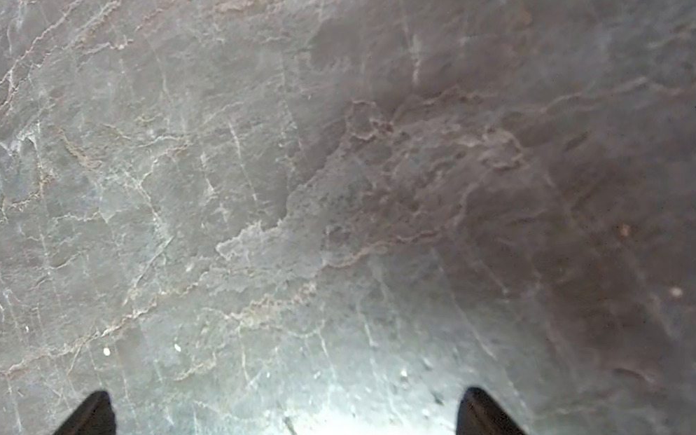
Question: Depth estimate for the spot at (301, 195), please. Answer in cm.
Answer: 14.3 cm.

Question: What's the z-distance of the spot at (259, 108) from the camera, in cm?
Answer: 14.6 cm.

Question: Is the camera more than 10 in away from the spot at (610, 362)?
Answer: No.

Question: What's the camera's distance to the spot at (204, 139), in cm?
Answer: 15.6 cm.

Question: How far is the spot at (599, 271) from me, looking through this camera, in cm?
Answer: 11.7 cm.

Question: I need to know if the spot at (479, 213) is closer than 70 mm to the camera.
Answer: No.

